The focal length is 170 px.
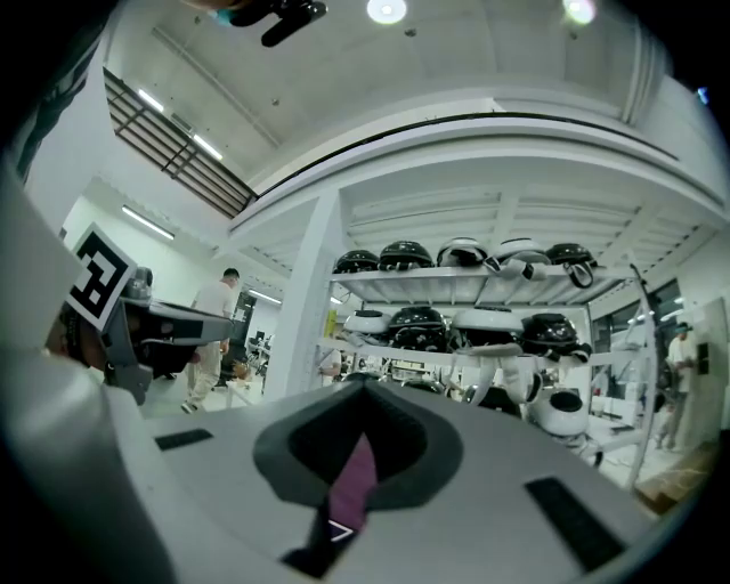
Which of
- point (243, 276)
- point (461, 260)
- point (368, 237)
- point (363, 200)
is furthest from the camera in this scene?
point (243, 276)

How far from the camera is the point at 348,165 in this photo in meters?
1.359

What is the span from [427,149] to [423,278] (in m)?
1.050

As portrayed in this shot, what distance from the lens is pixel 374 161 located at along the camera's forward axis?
126.0 centimetres

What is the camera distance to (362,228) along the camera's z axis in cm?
216.3

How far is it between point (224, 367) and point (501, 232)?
507.3 centimetres

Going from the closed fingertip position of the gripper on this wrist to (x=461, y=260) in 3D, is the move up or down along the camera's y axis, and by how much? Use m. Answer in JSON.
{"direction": "up", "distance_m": 0.218}

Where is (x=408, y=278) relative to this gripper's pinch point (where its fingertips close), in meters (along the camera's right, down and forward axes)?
(0.238, -0.137, 0.810)

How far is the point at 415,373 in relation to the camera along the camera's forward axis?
16.804 feet

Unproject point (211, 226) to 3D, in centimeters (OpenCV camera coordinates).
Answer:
(-270.0, -118.8, 228.7)

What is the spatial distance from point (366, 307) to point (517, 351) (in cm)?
124.5

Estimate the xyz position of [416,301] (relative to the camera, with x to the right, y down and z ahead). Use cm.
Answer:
(42.0, 6.1, 139.7)

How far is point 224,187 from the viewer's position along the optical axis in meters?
2.363

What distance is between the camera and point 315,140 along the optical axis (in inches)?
117.27

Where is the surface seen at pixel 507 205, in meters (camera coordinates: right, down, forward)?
(1.354, -0.854, 1.276)

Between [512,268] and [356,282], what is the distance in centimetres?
88.0

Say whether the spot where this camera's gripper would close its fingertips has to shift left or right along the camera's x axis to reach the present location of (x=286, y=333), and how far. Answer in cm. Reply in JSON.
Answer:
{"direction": "left", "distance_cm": 48.1}

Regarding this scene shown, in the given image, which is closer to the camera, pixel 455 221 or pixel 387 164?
pixel 387 164

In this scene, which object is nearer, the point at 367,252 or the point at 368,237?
the point at 367,252

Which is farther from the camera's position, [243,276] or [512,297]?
[243,276]

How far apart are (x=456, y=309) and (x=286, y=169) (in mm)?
4722

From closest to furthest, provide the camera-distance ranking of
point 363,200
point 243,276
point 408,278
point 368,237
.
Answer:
point 408,278, point 363,200, point 368,237, point 243,276

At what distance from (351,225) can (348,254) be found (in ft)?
3.964

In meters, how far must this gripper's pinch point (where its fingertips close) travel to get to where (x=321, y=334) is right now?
0.996

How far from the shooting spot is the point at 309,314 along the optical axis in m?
1.042

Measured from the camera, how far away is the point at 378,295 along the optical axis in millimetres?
1420

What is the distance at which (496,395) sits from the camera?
0.603 meters
